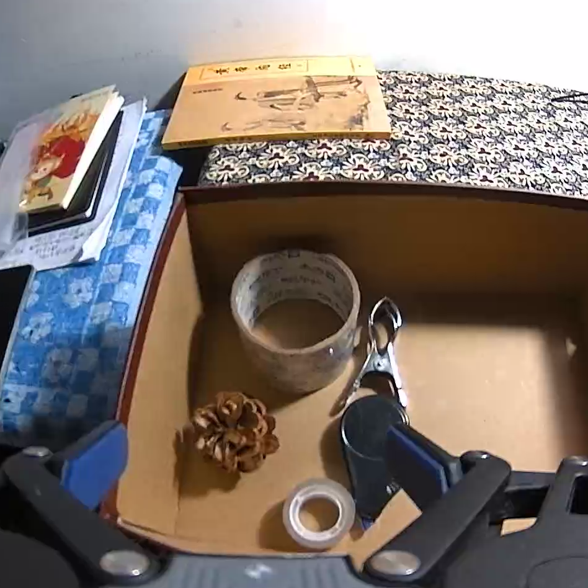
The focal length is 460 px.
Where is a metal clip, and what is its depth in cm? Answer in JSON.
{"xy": [379, 361], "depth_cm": 29.2}
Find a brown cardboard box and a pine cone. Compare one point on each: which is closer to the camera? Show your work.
Brown cardboard box: pixel (403, 227), depth ≈ 28.1 cm
Pine cone: pixel (236, 432), depth ≈ 25.4 cm
Compare the depths: 25.4 < 28.1
Closer: pine cone
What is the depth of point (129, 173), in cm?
47.4
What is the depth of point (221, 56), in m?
0.538
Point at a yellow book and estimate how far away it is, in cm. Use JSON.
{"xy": [279, 103], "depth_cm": 47.8}
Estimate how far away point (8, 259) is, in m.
0.432
